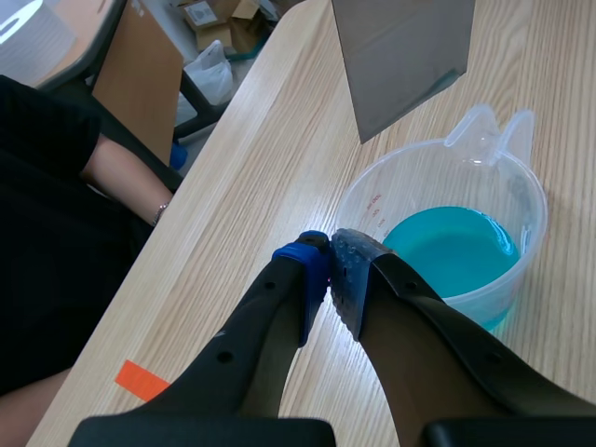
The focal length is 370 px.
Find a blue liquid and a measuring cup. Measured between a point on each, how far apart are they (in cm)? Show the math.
Blue liquid: at (456, 246), depth ≈ 23.1 cm
Measuring cup: at (477, 169), depth ≈ 19.4 cm
Gap in the image plane ≈ 4.2 cm
Depth gap = 23.1 - 19.4 = 3.7 cm
Total distance = √(gap in the image plane² + depth gap²) = √(4.2² + 3.7²) = 5.6 cm
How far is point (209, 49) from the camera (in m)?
1.882
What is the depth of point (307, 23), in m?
0.492
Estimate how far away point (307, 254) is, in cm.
10.5
